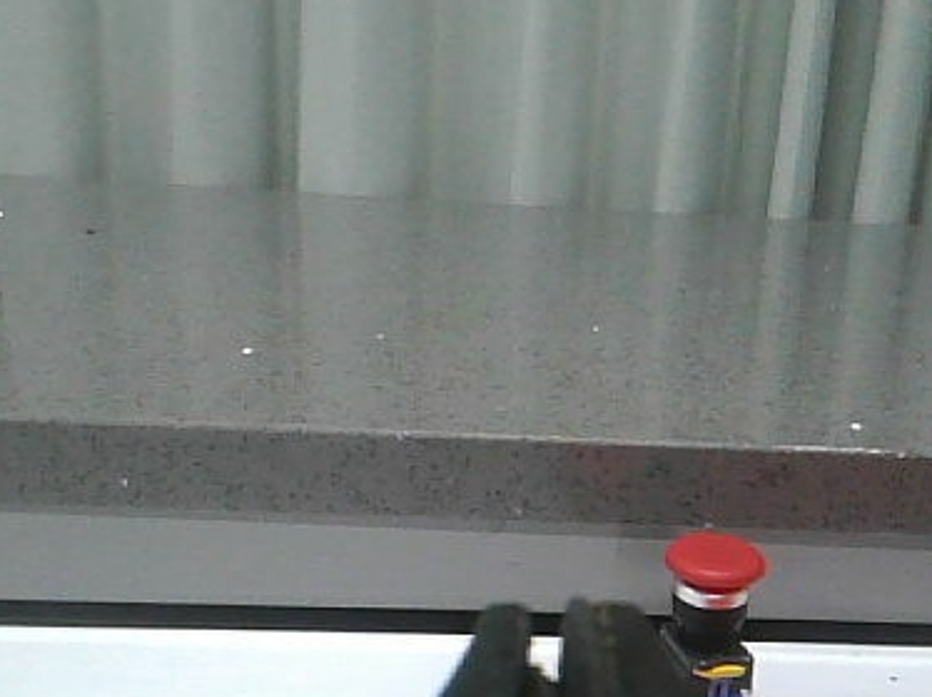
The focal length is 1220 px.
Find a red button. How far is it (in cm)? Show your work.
Pixel: (718, 563)
Endpoints: (666, 561), (766, 561)
Size in pixels = 766 - 666 = 100 px
Physical size ≈ 3.7 cm
Distance from the camera = focal length * physical size / size in pixels = 1220 * 3.7 / 100 = 45.1 cm
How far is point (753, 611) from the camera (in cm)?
57.0
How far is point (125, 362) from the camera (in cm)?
58.4
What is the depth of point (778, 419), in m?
0.561
